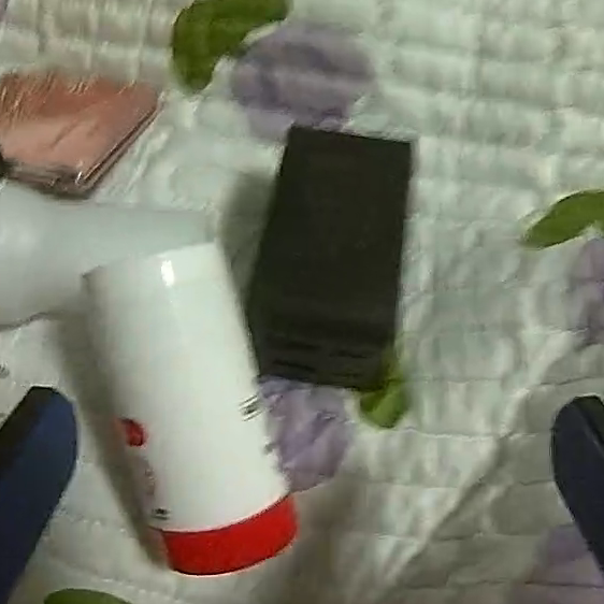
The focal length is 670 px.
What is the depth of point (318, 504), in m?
0.162
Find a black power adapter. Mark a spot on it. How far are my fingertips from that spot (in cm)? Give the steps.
Where the fingertips would meet: at (319, 396), depth ≈ 12.9 cm
Black power adapter: at (326, 281), depth ≈ 15.4 cm
Ahead = object depth - fingertip depth = 15.4 - 12.9 = 2.5 cm
Right of the fingertips ≈ 0.2 cm
Down from the fingertips ≈ -2.1 cm
Distance = √(ahead² + right² + down²) = √(2.5² + 0.2² + (-2.1)²) = 3.3 cm
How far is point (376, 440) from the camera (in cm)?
16.7
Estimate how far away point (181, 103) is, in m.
0.224
